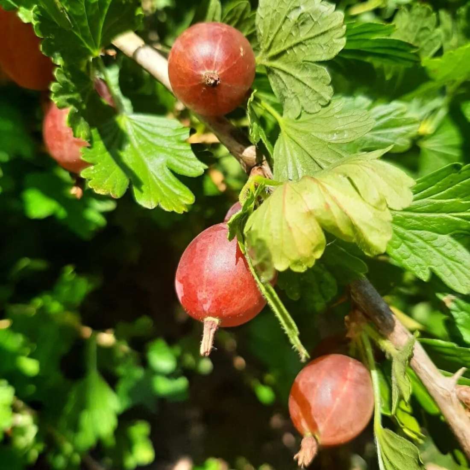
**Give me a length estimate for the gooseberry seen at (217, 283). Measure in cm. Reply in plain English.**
The span of the gooseberry seen at (217, 283) along its longest direction is 2.3 cm.

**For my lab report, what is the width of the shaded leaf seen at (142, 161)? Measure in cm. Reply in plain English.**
The shaded leaf seen at (142, 161) is roughly 2.5 cm across.

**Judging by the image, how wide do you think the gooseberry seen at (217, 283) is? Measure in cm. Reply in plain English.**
The true width of the gooseberry seen at (217, 283) is 1.4 cm.

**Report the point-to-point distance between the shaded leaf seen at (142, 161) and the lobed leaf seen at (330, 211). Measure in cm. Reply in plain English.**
The Euclidean distance from the shaded leaf seen at (142, 161) to the lobed leaf seen at (330, 211) measures 5.6 cm.

